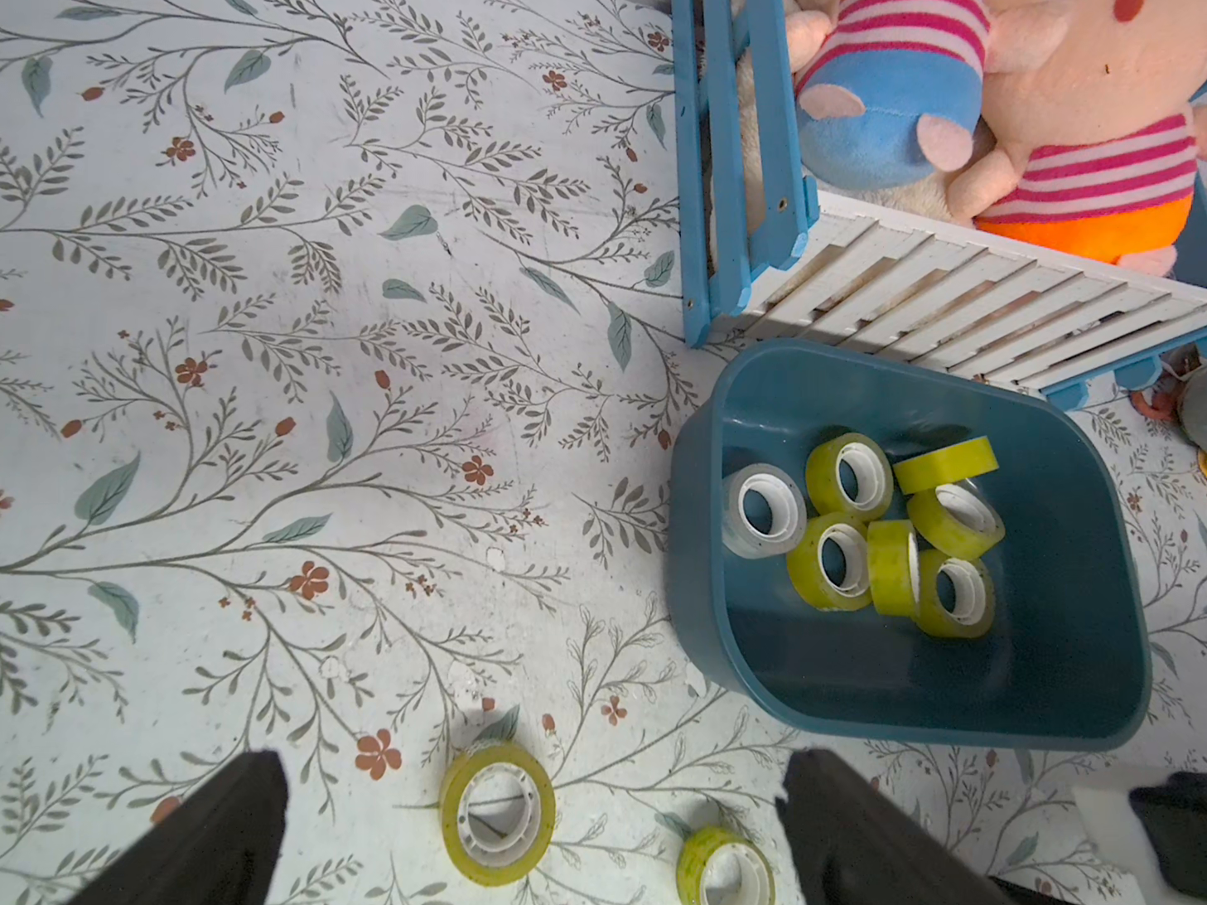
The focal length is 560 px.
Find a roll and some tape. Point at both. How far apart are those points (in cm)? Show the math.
Roll: pixel (773, 540), depth ≈ 29.3 cm
Tape: pixel (723, 872), depth ≈ 26.0 cm
Offset in the image plane ≈ 14.5 cm
Depth offset = 29.3 - 26.0 = 3.3 cm
Straight-line distance = √(offset in the image plane² + depth offset²) = √(14.5² + 3.3²) = 14.9 cm
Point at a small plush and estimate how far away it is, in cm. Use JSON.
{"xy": [1082, 185], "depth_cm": 29.8}
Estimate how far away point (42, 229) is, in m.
0.253
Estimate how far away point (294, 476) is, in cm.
25.5
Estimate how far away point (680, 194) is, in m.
0.357
